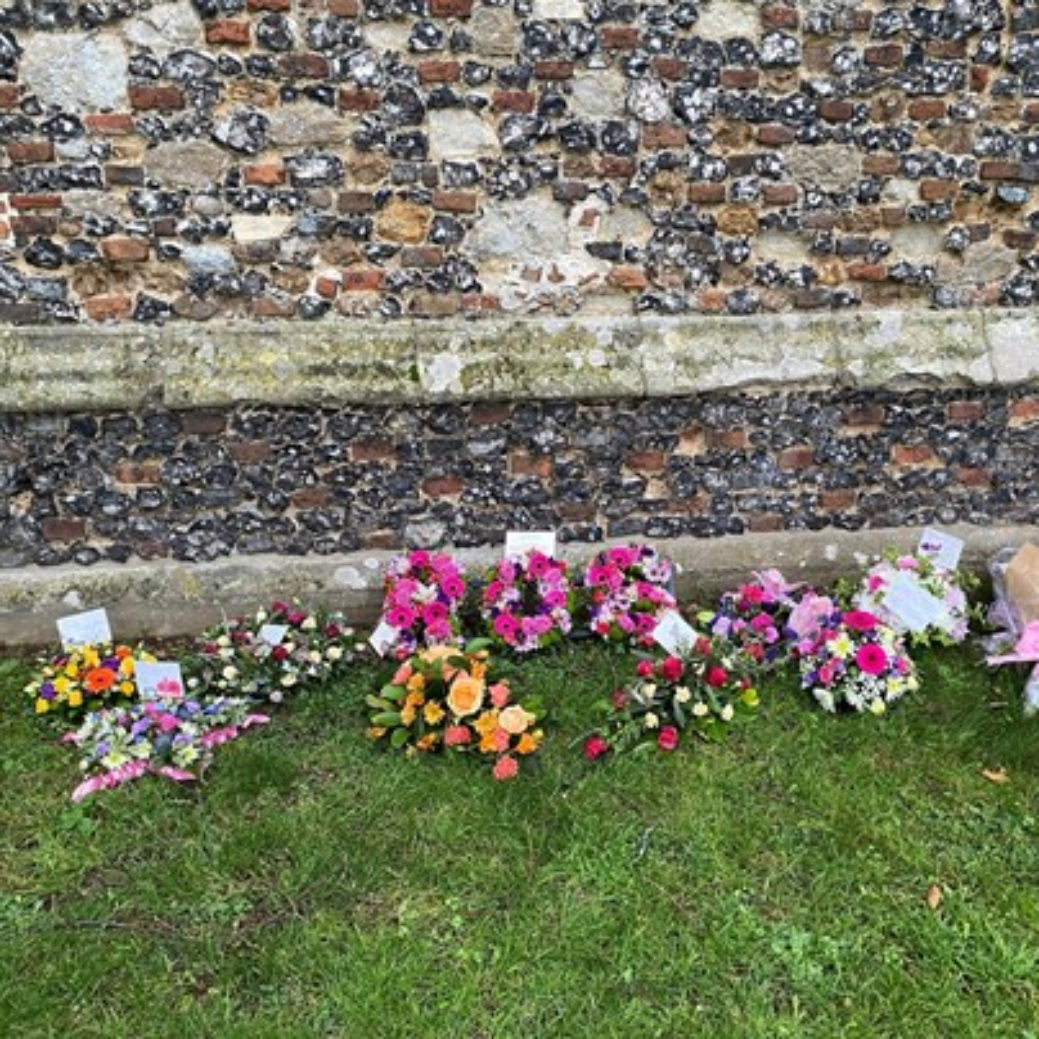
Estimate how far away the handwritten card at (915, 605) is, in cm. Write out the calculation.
Endpoints: (884, 573), (943, 628)
Actual span: about 30.3 cm
Apparent span = sqrt((943 - 884)^2 + (628 - 573)^2) = 81 px
Focal length: about 980 px
Depth = focal length * actual span / apparent span = 980 * 30.3 / 81 = 366.6 cm
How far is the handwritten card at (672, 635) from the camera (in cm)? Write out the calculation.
Endpoints: (660, 614), (693, 648)
Actual span: about 17.0 cm
Apparent span = sqrt((693 - 660)^2 + (648 - 614)^2) = 47 px
Depth = focal length * actual span / apparent span = 980 * 17.0 / 47 = 354.5 cm
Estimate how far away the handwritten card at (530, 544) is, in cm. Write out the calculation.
Endpoints: (503, 546), (557, 545)
Actual span: about 20.4 cm
Apparent span = sqrt((557 - 503)^2 + (546 - 545)^2) = 54 px
Depth = focal length * actual span / apparent span = 980 * 20.4 / 54 = 370.2 cm
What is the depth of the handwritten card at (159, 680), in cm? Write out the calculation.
Endpoints: (135, 681), (183, 681)
Actual span: about 16.5 cm
Apparent span = 183 - 135 = 48 px
Depth = focal length * actual span / apparent span = 980 * 16.5 / 48 = 336.9 cm
